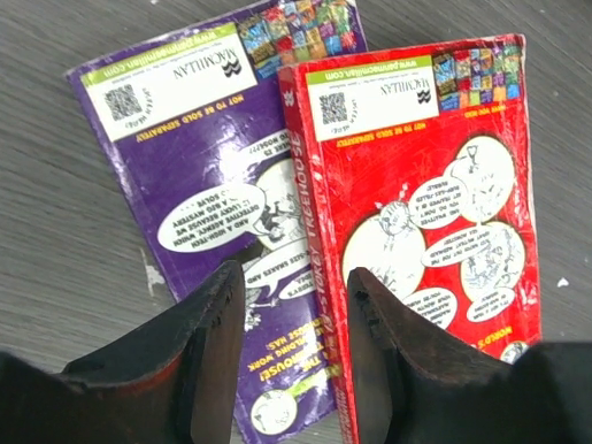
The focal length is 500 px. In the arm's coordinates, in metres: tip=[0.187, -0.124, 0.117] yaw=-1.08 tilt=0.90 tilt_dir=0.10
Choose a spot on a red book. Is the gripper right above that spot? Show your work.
Red book: at (407, 115)
Going straight down, the gripper lands at: (215, 249)
Offset right in the picture ≈ 0.082 m
Offset up in the picture ≈ 0.060 m
Picture right, in the arm's axes = (cos(yaw), sin(yaw)) = (cos(-1.08), sin(-1.08)) = (0.471, -0.882)
Picture up, in the arm's axes = (-sin(yaw), cos(yaw)) = (0.882, 0.471)
Move = offset right · picture right + offset up · picture up = 0.082 · (0.471, -0.882) + 0.060 · (0.882, 0.471) = (0.092, -0.044) m
Goal = tip + move = (0.187, -0.124) + (0.092, -0.044) = (0.279, -0.168) m
Distance to move = √(0.092² + (-0.044)²) = 0.102 m
Lined up (within 0.02 m)? 0.102 ≥ 0.02, so no
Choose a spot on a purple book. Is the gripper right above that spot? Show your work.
Purple book: at (177, 96)
Going straight down, the gripper lands at: (215, 249)
Offset right in the picture ≈ -0.017 m
Offset up in the picture ≈ 0.066 m
Picture right, in the arm's axes = (cos(yaw), sin(yaw)) = (cos(-1.08), sin(-1.08)) = (0.471, -0.882)
Picture up, in the arm's axes = (-sin(yaw), cos(yaw)) = (0.882, 0.471)
Move = offset right · picture right + offset up · picture up = -0.017 · (0.471, -0.882) + 0.066 · (0.882, 0.471) = (0.050, 0.046) m
Goal = tip + move = (0.187, -0.124) + (0.050, 0.046) = (0.237, -0.078) m
Distance to move = √(0.050² + 0.046²) = 0.068 m
Lined up (within 0.02 m)? 0.068 ≥ 0.02, so no
